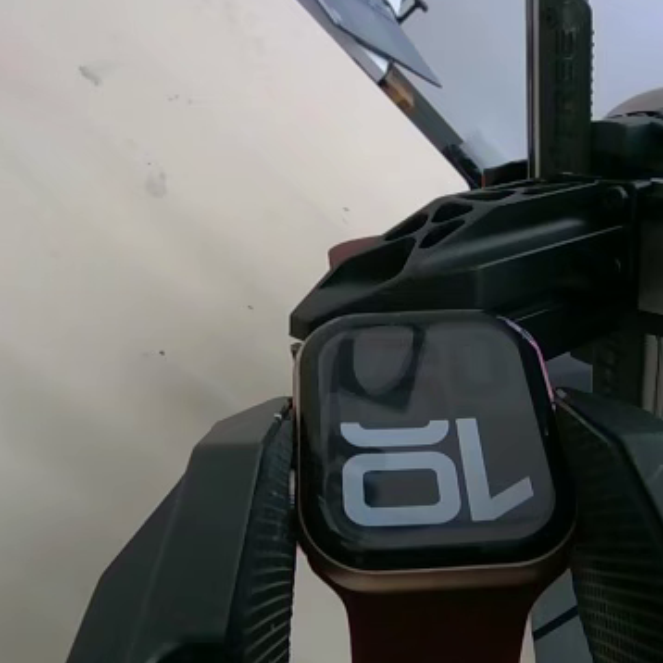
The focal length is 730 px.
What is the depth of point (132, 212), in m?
0.27
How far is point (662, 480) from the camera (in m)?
0.07
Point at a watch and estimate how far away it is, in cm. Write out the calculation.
Position in the image: (434, 495)
Edges: (309, 554), (566, 549)
Size in the image = √((566 - 309)² + (554 - 549)²) = 257 px
True size ≈ 3.0 cm
Distance = focal length · true size / size in the image = 730 · 3.0 / 257 = 8.5 cm
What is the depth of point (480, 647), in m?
0.09
